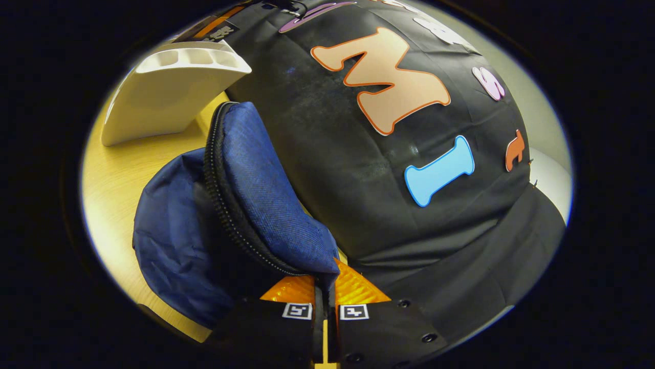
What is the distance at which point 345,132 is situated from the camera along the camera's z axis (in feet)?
1.50

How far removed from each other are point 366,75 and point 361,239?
2.087 ft

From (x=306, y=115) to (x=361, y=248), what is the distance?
586 millimetres

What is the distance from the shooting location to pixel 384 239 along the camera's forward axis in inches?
22.98

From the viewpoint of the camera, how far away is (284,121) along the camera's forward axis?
0.47 m

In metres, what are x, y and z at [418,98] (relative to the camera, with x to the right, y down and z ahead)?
(0.274, -0.311, 0.370)

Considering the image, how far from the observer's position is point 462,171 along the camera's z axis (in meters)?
0.47

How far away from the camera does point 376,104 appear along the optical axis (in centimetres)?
40.2

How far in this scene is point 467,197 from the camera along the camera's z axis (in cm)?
50.5

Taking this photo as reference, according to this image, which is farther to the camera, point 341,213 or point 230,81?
point 341,213

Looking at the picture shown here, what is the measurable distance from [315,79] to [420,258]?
0.91 meters

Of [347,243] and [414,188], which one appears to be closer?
[414,188]

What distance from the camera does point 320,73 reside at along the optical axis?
0.38 m

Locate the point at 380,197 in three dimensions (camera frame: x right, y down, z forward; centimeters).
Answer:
(17.3, 3.1, 52.6)

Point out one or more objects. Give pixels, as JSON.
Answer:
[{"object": "zipper", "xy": [217, 196]}]

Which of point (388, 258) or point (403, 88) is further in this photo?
point (388, 258)

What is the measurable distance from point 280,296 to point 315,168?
46.5 cm

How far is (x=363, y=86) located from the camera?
1.252 ft
